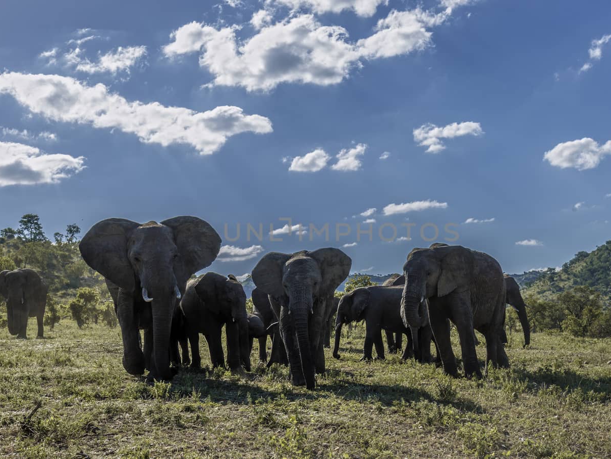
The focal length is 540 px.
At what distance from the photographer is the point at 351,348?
87.2 feet

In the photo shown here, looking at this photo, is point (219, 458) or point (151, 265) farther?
point (151, 265)

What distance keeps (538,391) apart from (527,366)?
6179 mm

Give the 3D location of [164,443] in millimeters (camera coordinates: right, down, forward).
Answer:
(-2061, 3153, 8061)

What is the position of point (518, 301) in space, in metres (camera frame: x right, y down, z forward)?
(8.46, 2.85, 20.86)

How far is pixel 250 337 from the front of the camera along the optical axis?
18988 millimetres

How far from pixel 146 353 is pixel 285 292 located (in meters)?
3.94

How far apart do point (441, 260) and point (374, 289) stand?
792 centimetres

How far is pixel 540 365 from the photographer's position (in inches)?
684

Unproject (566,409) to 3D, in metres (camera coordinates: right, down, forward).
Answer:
(5.16, 3.56, 10.32)

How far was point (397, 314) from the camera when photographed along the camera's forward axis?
2087 centimetres

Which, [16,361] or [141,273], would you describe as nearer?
[141,273]

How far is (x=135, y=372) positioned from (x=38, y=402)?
394cm

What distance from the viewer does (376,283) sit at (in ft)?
96.6

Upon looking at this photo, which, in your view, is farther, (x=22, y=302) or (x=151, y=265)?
(x=22, y=302)

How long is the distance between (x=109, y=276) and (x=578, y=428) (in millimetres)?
10711

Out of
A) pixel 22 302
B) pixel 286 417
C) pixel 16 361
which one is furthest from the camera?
pixel 22 302

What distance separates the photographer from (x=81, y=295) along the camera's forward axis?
47.6 metres

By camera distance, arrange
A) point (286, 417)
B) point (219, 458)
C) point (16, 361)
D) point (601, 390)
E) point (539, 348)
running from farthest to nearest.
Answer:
1. point (539, 348)
2. point (16, 361)
3. point (601, 390)
4. point (286, 417)
5. point (219, 458)

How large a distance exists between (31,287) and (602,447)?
29.9 metres

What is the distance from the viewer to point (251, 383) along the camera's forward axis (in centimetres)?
1280

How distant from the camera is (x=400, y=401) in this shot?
10.6 metres

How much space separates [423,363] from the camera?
699 inches
